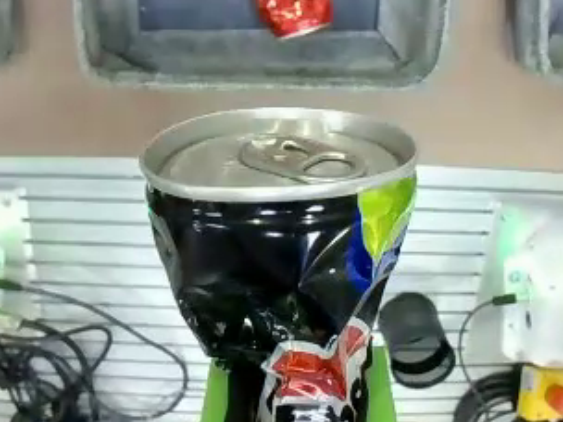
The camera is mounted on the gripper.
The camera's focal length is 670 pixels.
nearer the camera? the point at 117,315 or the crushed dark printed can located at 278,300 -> I'd say the crushed dark printed can located at 278,300.
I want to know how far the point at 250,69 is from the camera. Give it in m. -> Its depth is about 0.566 meters.
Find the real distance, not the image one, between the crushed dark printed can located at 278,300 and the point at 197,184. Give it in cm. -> Estimated: 2.4 centimeters.
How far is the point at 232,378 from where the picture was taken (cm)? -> It's about 12.5 centimeters away.
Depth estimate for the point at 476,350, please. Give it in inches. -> 35.1 inches or so.
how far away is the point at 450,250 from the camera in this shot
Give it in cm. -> Close to 83.4 centimeters.
